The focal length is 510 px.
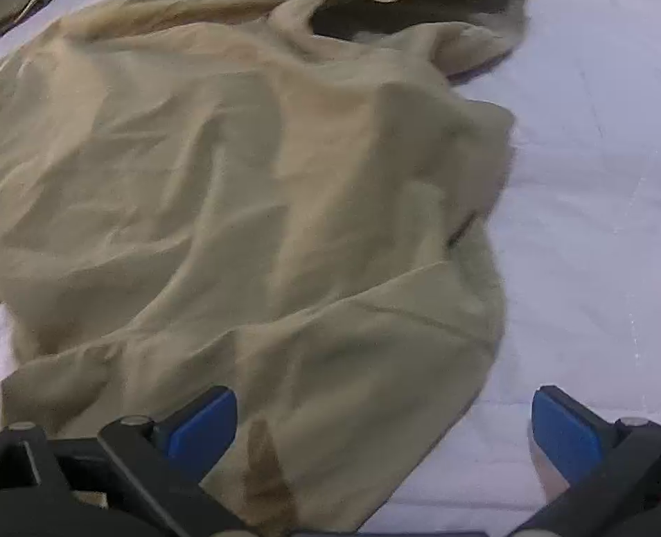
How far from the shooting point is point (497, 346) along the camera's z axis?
17.6 cm

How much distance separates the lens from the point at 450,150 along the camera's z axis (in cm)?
20.3

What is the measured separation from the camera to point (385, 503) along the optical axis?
0.510ft

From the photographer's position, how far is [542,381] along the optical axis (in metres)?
0.16

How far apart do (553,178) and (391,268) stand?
0.291 feet

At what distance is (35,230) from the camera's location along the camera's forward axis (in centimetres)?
27.0

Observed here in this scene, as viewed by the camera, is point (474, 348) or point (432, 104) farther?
point (432, 104)

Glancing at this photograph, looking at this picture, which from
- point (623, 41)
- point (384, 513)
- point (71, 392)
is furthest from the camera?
point (623, 41)

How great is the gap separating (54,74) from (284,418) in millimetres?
401

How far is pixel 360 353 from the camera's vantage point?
0.561ft

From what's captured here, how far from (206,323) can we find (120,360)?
0.137ft

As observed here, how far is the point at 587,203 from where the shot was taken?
201 millimetres

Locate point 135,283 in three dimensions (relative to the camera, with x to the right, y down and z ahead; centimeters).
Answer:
(-8.9, 0.7, 22.3)

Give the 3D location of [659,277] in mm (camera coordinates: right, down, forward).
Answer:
(128, 4, 172)

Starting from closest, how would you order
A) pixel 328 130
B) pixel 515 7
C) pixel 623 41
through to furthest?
pixel 328 130 < pixel 623 41 < pixel 515 7

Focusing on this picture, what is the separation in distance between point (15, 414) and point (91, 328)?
56 mm

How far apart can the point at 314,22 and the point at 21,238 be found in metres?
0.23

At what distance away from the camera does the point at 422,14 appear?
0.965 ft

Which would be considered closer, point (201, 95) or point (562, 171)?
point (562, 171)

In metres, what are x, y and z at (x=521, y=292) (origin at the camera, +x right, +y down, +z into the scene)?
(0.072, 0.009, 0.186)

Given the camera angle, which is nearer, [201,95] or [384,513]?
[384,513]

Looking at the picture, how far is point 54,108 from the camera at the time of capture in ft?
1.16

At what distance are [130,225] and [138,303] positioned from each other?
4.8 centimetres
